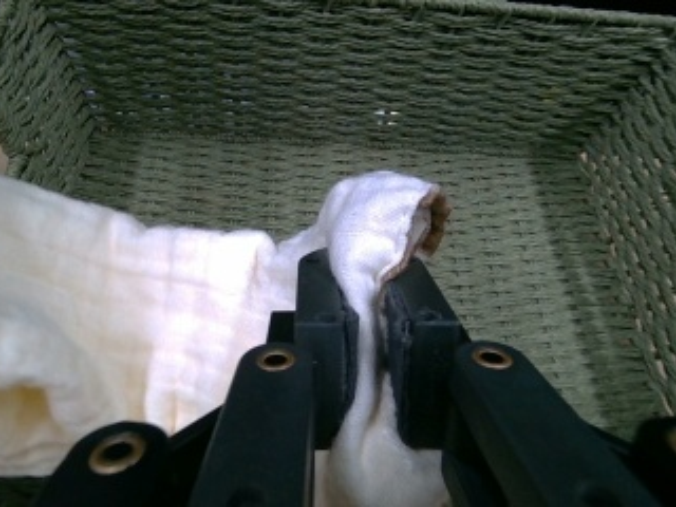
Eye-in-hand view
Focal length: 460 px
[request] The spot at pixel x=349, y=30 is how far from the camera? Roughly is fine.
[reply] Estimated at 27 cm.
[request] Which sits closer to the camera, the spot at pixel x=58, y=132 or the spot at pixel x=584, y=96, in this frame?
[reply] The spot at pixel x=58, y=132, it seems.
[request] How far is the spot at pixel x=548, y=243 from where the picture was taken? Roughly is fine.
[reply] Estimated at 33 cm.
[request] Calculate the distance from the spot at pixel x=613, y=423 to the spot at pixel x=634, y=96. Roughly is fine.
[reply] Close to 21 cm.
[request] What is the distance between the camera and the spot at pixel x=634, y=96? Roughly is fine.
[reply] About 32 cm from the camera.
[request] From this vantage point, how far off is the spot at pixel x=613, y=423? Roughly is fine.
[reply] Its depth is about 27 cm.
